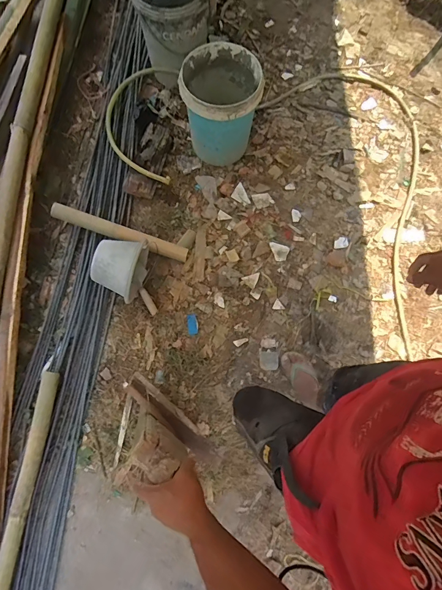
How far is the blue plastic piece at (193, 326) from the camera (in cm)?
143.6
